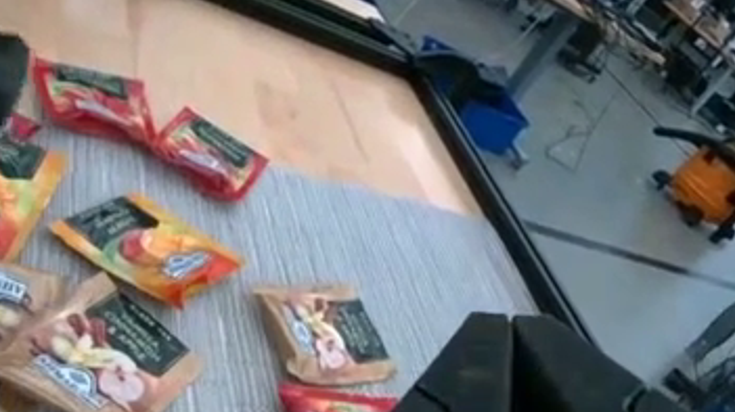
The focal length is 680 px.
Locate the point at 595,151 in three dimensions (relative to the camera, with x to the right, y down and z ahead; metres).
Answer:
(1.333, -0.316, 3.833)

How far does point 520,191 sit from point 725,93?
105.97 inches

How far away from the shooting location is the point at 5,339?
0.918 ft

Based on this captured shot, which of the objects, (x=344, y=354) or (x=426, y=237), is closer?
(x=344, y=354)

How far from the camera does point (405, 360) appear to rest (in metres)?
0.399

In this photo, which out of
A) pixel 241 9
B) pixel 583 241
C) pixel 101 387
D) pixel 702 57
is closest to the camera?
pixel 101 387

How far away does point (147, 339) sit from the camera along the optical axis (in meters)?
0.312

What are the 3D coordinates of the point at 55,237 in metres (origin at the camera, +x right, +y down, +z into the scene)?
(-0.146, 0.015, 0.337)

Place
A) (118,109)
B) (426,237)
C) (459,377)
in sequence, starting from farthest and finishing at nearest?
(426,237) > (118,109) > (459,377)

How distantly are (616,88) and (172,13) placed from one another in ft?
17.088

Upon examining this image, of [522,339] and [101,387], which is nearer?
[522,339]

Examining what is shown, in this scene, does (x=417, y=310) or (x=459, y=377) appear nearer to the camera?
(x=459, y=377)

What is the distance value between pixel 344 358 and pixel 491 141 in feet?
8.945

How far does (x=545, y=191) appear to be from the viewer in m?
2.998

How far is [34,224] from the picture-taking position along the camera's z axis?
0.330 meters

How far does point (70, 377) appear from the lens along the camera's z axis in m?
0.278

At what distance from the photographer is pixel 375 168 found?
0.557 metres

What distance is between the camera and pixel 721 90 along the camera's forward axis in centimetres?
460.1

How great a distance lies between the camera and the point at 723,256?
3.624 m

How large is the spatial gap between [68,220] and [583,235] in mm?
2721

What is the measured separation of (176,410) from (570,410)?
0.841ft

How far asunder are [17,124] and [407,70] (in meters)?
0.442

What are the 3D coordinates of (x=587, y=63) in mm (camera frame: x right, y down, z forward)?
(1765, -1139, 5275)
